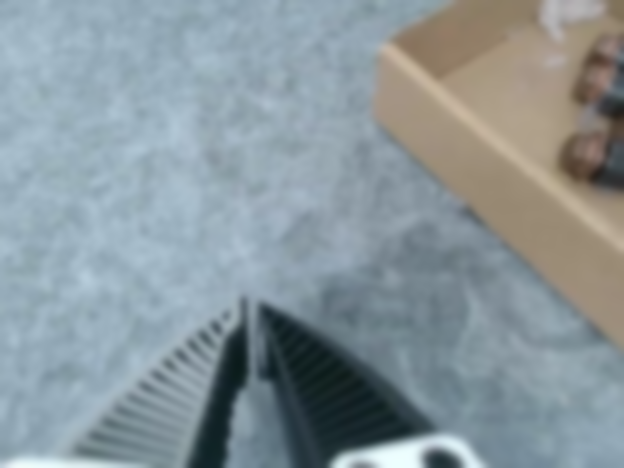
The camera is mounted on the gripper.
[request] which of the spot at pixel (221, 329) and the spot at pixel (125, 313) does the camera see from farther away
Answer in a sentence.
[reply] Given the spot at pixel (221, 329) and the spot at pixel (125, 313), the farther one from the lens is the spot at pixel (125, 313).
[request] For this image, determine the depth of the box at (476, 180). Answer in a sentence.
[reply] The camera depth at the box at (476, 180) is 184mm.
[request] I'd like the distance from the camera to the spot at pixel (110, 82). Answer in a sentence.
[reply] The camera depth at the spot at pixel (110, 82) is 231mm.
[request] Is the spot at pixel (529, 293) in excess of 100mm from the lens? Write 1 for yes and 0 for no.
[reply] 1
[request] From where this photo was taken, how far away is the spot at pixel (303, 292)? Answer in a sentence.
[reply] The spot at pixel (303, 292) lies at roughly 188mm from the camera.
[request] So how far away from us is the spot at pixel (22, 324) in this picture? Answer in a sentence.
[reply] The camera sees the spot at pixel (22, 324) at a depth of 183mm.
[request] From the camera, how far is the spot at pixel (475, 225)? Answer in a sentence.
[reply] The spot at pixel (475, 225) sits 197mm from the camera.
